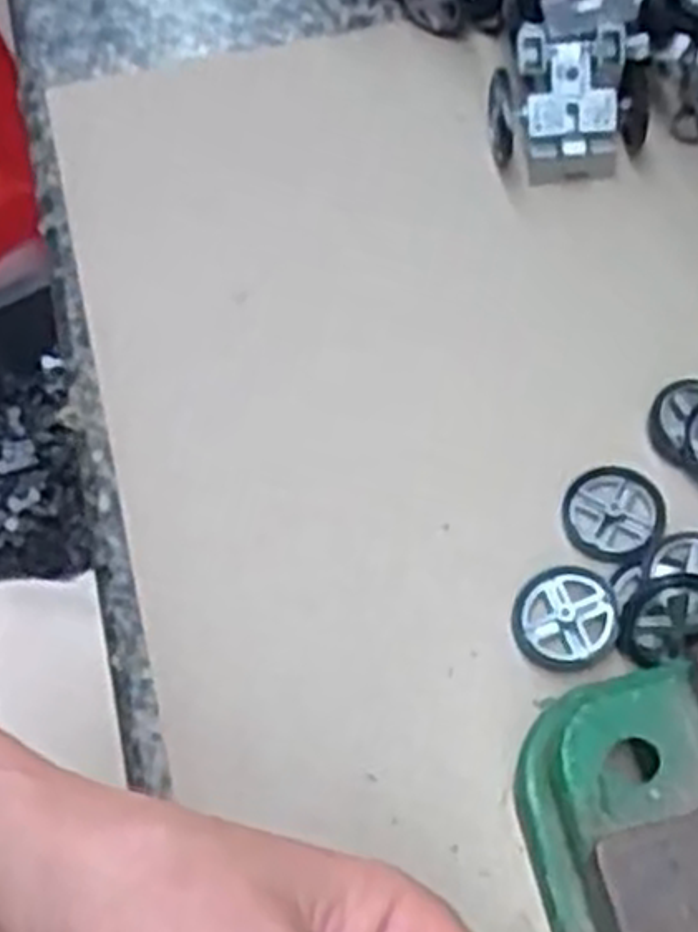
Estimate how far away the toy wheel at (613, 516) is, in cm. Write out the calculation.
Edges: (560, 516), (666, 516)
Physical span ≈ 2.9 cm
Span in the image = 666 - 560 = 106 px
Focal length ≈ 1240 px
Distance from the camera = focal length × physical span / span in the image = 1240 × 2.9 / 106 = 33.9 cm
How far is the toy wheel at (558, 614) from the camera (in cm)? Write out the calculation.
Edges: (510, 620), (619, 620)
Physical span ≈ 2.8 cm
Span in the image = 619 - 510 = 109 px
Distance from the camera = focal length × physical span / span in the image = 1240 × 2.8 / 109 = 31.9 cm
